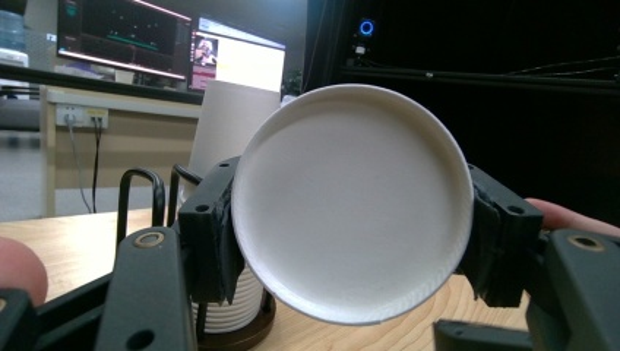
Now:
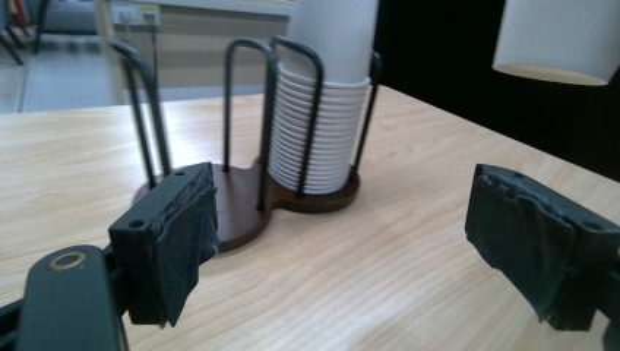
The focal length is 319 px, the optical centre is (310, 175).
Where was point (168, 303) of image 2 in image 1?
on the gripper
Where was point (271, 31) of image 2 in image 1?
hidden
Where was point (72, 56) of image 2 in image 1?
[11, 151]
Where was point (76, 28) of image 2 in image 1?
[20, 125]
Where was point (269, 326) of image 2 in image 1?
out of view
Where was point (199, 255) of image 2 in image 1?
on the gripper
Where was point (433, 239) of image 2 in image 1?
out of view
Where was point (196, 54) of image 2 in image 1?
[143, 155]
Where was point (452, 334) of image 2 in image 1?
out of view
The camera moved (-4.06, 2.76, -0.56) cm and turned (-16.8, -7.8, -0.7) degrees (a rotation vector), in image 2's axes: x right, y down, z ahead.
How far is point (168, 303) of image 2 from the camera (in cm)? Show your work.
Match in image 1: it moves with the camera, so can't triangulate
Estimated depth ≈ 7.3 cm
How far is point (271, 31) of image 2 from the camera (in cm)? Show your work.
Match in image 1: hidden, so can't triangulate
Estimated depth ≈ 162.0 cm
